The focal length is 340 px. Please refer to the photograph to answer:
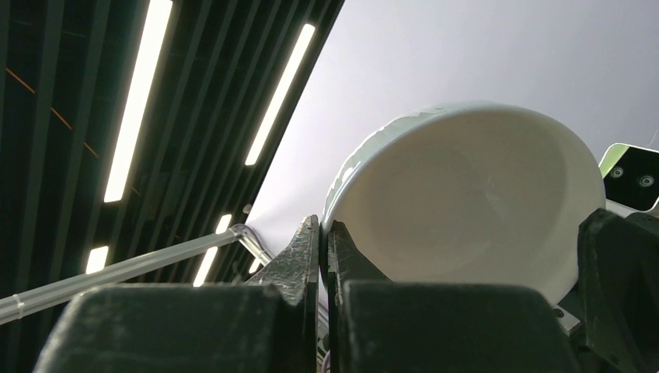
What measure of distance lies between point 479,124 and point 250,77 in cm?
221.4

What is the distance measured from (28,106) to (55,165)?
1.117 ft

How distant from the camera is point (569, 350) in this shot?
3.2 centimetres

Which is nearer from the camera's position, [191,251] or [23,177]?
[191,251]

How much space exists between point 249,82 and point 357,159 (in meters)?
2.25

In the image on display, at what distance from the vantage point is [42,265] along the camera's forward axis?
1.89m

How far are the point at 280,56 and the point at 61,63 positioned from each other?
1242 millimetres

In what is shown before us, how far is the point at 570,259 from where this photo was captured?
153 mm

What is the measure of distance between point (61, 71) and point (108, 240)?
3.550 feet

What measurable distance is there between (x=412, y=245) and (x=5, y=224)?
2.22 m

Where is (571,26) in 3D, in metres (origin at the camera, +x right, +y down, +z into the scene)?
(0.400, -0.269, 0.554)

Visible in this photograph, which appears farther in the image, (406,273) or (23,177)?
(23,177)

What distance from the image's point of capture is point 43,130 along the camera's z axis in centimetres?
142.9

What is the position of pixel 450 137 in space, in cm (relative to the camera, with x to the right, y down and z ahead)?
(5.4, -2.3, 15.3)

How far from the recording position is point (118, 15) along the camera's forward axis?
4.782 ft

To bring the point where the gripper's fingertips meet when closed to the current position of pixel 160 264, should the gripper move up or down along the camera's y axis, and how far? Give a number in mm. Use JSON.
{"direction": "down", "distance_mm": 170}

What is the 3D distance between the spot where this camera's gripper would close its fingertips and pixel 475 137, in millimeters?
78

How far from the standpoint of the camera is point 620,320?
13.4 cm

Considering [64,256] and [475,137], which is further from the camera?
[64,256]

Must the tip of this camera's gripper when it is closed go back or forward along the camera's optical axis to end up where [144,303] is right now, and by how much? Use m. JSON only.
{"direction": "back", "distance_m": 0.116}

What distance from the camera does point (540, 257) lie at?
166mm

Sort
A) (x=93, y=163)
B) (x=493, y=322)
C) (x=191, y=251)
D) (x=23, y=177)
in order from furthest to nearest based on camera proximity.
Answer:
(x=93, y=163), (x=23, y=177), (x=191, y=251), (x=493, y=322)

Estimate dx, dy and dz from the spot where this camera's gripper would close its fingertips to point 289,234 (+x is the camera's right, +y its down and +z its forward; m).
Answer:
(-0.115, 0.114, 0.793)

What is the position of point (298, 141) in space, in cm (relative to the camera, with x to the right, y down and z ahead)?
(-8.5, -11.9, 87.5)

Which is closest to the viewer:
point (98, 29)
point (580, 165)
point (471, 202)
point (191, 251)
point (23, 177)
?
point (580, 165)

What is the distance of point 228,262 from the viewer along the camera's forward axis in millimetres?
3256

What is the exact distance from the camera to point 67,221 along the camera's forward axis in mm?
1751
